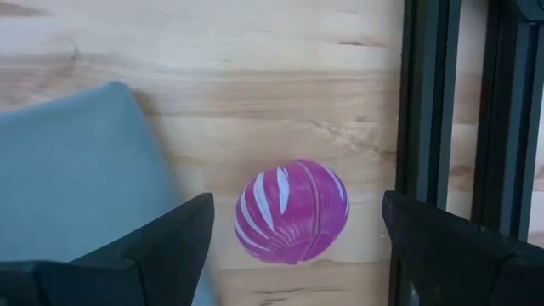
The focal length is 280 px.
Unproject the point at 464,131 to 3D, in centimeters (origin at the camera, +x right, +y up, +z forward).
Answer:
(11.9, 1.5, 17.1)

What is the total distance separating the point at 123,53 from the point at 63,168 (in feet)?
0.21

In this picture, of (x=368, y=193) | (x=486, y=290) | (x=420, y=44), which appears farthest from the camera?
(x=368, y=193)

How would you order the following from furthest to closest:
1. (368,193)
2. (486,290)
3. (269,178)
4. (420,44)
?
1. (368,193)
2. (420,44)
3. (269,178)
4. (486,290)

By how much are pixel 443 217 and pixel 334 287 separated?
0.11 m

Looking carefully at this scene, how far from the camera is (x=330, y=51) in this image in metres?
0.16

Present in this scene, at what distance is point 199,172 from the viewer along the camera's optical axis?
0.15 metres

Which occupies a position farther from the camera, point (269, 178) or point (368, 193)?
point (368, 193)

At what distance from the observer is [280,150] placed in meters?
0.16

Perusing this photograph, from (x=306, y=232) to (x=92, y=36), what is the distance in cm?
14.3

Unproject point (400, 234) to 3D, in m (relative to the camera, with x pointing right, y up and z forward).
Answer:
(0.043, -0.027, 0.093)

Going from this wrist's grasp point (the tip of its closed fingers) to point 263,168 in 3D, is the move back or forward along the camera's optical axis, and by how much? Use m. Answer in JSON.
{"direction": "forward", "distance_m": 0.047}

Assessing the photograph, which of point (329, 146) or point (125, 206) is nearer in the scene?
point (125, 206)

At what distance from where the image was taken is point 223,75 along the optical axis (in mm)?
150

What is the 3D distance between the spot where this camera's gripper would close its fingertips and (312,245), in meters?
0.03

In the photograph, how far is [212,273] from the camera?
158mm

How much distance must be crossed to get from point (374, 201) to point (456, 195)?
55 millimetres

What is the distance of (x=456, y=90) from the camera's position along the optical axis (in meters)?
0.17

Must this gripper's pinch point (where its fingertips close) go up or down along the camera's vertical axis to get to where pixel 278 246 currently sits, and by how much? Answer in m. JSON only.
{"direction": "down", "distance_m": 0.021}

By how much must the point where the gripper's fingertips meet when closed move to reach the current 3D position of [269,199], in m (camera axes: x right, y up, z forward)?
(-0.012, 0.000, 0.008)

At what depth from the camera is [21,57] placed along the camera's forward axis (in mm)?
137

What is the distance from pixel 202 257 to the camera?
0.09m

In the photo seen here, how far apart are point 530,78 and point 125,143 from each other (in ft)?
0.71

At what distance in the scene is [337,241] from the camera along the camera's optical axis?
0.17 meters

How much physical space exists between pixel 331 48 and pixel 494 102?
0.10 meters

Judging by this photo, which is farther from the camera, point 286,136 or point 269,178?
point 286,136

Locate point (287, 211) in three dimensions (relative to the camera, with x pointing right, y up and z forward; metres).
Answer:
(0.006, -0.024, 0.116)
